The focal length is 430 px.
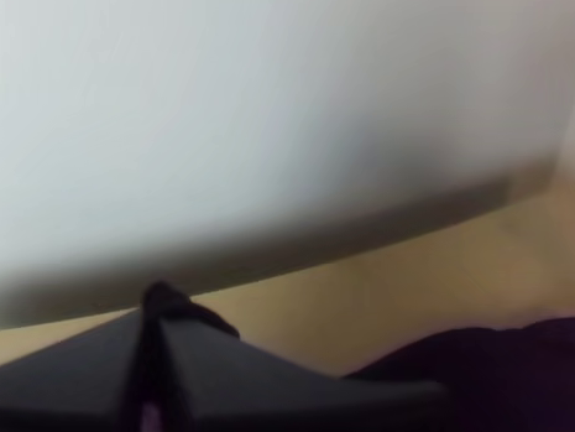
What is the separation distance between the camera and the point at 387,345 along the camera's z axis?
48.4 centimetres

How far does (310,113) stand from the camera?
644mm

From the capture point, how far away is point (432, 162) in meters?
0.814

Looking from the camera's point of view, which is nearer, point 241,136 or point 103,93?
point 103,93

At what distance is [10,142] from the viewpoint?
19.43 inches

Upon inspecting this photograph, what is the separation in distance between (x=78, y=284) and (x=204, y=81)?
1.385 feet

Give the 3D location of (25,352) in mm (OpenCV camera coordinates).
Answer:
(-307, 172, 428)

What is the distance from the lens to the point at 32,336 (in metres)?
0.447

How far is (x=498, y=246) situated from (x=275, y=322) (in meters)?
0.381

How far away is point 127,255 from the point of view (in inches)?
26.91

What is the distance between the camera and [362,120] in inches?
27.18

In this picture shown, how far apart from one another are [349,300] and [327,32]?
1.186 feet

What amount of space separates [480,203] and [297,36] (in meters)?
0.645

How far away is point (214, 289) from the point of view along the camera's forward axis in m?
0.801

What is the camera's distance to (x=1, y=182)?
0.522 metres

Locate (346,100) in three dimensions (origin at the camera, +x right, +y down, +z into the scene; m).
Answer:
(0.100, -0.176, 0.655)

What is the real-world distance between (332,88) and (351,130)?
0.288ft

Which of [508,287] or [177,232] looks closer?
[508,287]

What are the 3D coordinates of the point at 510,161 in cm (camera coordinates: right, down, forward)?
(55.1, -12.1, 92.6)

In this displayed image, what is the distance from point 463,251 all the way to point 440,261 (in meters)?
0.049

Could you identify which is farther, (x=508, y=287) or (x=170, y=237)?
(x=170, y=237)
